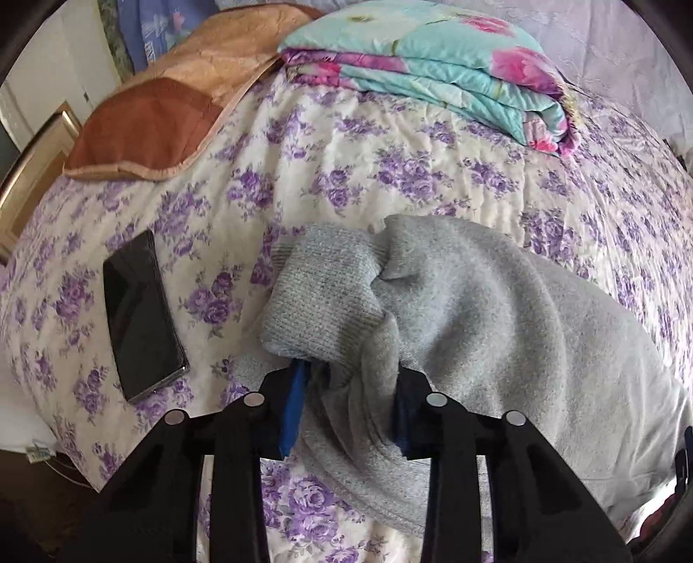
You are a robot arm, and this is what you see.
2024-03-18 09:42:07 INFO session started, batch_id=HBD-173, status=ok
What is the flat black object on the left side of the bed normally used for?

It is normally used for making calls, sending messages and running apps.

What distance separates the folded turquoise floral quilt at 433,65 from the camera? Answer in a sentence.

Its depth is about 23.8 cm.

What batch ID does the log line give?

HBD-173

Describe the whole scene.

A black two-fingered gripper is holding a bunched-up grey garment on a bed covered with a purple and cream floral sheet. A dark phone lies to the left of the garment. A brown pillow and a folded turquoise quilt with pink flowers are at the far end of the bed.

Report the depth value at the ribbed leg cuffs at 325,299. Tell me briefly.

Roughly 11.3 cm.

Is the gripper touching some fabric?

Yes, it is.

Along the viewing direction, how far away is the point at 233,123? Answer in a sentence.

It's 26.6 cm away.

